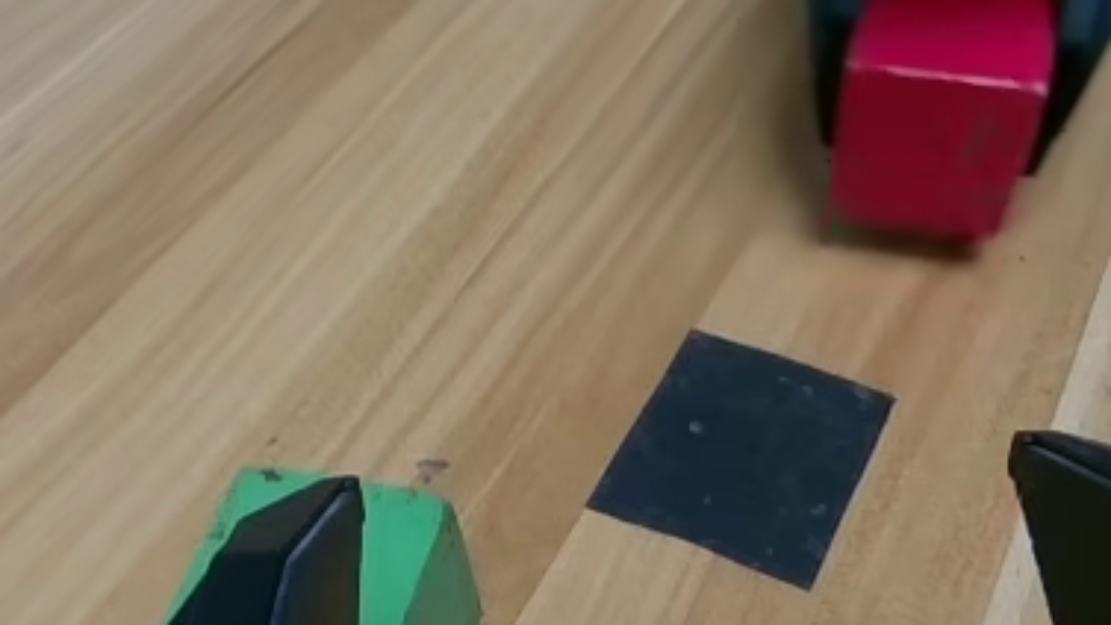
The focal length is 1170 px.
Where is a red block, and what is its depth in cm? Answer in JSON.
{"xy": [950, 51], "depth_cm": 24.6}
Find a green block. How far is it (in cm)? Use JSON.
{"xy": [419, 611], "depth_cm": 19.5}
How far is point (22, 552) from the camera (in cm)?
25.1
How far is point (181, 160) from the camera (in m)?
0.327
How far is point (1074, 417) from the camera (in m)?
0.252
